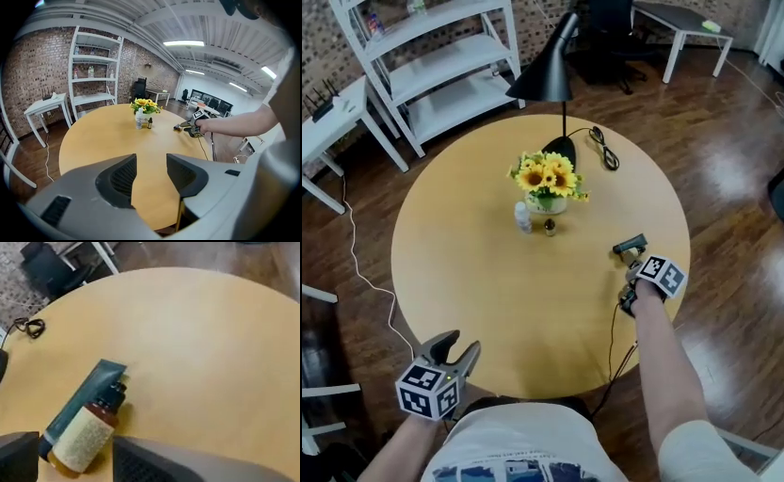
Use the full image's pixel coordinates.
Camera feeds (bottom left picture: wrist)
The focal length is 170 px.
Report the depth value at the dark flat pack at pixel column 100, row 379. Use mm. Digits only.
150
Could you tell me how far apart the dark flat pack at pixel column 100, row 379 and the amber bottle at pixel column 86, row 432 really are, in mm? Digits only.
55
How far is the spot at pixel column 121, row 387 away from the spot at pixel column 206, row 416, in mm? Digits only.
65
What's the z-distance of the spot at pixel column 200, row 326 from the camera, in mm? Digits only.
167
depth of the amber bottle at pixel column 86, row 432
Use mm. Digits only.
107
I need to know if the spot at pixel column 121, row 387 is closer than 250mm to the camera. True or false?
True.
